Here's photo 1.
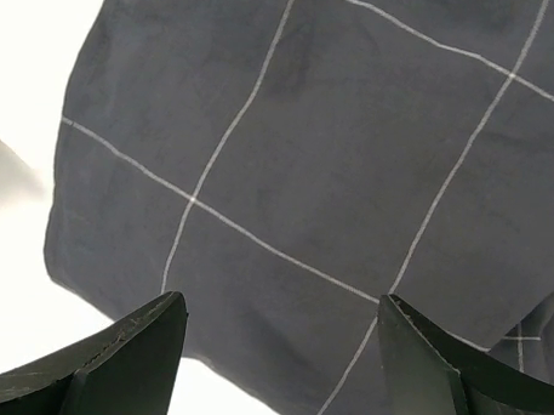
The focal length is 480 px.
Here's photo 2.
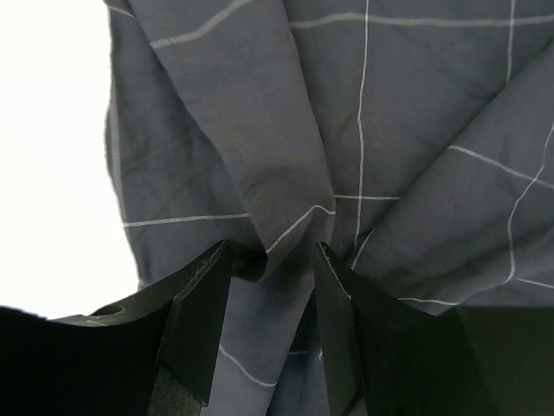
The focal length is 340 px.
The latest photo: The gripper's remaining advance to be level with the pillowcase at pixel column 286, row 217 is 1.8 cm.
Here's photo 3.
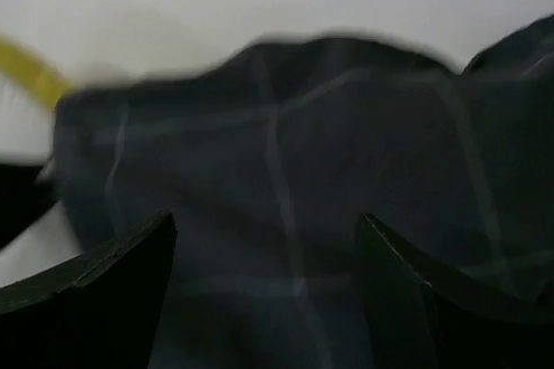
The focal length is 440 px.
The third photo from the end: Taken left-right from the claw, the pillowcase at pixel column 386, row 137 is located 4.0 cm to the right.
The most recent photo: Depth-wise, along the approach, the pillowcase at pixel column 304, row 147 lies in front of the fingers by 11.0 cm.
